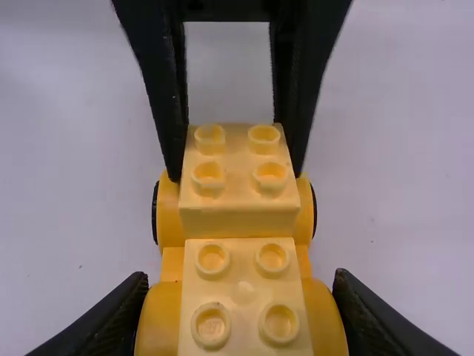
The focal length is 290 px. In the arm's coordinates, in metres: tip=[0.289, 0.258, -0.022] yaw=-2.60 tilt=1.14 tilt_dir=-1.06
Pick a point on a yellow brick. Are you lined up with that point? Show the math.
Yellow brick: at (242, 308)
Spot straight below the gripper: (240, 288)
Offset right in the picture: about -0.001 m
Offset up in the picture: about -0.013 m
Picture right, in the arm's axes = (cos(yaw), sin(yaw)) = (cos(-2.60), sin(-2.60)) = (-0.857, -0.516)
Picture up, in the arm's axes = (-sin(yaw), cos(yaw)) = (0.516, -0.857)
Move = offset right * picture right + offset up * picture up = -0.001 * (-0.857, -0.516) + (-0.013) * (0.516, -0.857) = (-0.006, 0.012) m
Goal = tip + move = (0.289, 0.258) + (-0.006, 0.012) = (0.283, 0.270) m
Distance to move = sqrt((-0.006)^2 + 0.012^2) = 0.013 m
Lined up (within 0.02 m)? 0.013 < 0.02, so yes
